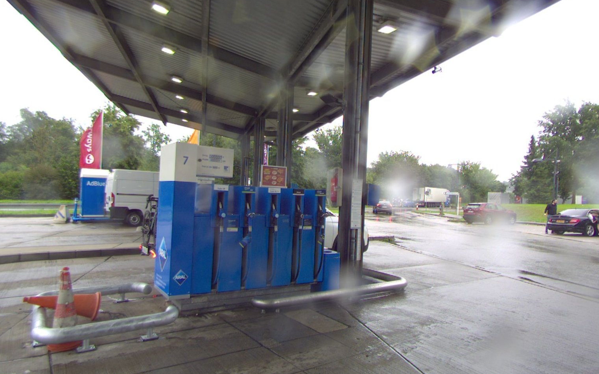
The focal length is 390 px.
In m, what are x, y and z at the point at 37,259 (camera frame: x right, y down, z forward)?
(-5.31, 1.42, 7.63)

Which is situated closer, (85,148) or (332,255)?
(332,255)

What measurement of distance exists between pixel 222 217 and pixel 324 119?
15.8 meters

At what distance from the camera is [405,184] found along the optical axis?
3067 inches

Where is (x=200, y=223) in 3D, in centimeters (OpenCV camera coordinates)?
(-123, 43, 474)

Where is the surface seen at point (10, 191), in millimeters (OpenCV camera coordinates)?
(-28045, 372, 36553)

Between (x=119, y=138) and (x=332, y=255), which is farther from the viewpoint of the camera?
(x=119, y=138)

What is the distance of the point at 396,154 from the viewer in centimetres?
7621

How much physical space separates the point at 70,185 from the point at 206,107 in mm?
27204

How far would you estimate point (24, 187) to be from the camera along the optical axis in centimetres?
3716

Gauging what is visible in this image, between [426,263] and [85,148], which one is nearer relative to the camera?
[426,263]

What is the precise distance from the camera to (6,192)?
36226 millimetres

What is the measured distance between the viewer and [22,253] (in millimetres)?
7806

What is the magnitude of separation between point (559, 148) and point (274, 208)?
56.4 m

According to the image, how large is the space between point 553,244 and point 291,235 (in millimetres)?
20539

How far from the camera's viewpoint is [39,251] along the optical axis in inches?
316

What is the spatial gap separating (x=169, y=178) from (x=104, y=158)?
135 ft

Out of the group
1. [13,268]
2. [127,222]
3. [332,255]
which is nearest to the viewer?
[332,255]

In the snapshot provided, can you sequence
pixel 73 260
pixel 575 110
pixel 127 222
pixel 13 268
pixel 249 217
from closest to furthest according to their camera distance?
1. pixel 249 217
2. pixel 13 268
3. pixel 73 260
4. pixel 127 222
5. pixel 575 110

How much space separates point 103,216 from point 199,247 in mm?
16024

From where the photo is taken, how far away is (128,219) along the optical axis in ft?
55.2

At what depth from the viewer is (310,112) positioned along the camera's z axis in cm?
1948

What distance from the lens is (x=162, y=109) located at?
2081cm
